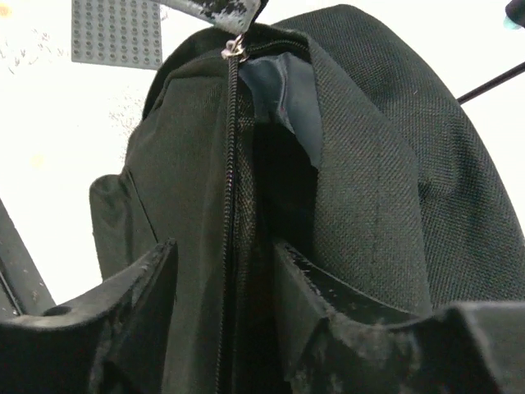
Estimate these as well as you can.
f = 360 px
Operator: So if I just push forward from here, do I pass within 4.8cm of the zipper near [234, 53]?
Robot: no
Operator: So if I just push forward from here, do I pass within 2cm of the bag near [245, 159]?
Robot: no
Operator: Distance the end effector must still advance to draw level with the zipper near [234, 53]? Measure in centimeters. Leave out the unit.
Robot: 3.7
